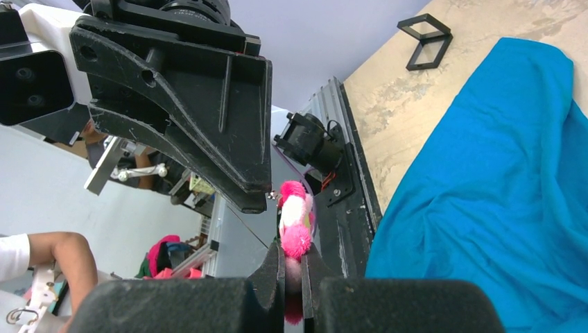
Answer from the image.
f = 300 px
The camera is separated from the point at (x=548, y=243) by 305 mm.
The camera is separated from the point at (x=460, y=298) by 34 mm.
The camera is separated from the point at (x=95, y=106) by 176 mm.
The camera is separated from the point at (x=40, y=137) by 2570 mm.
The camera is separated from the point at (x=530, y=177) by 347 mm.
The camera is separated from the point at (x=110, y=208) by 2670 mm.
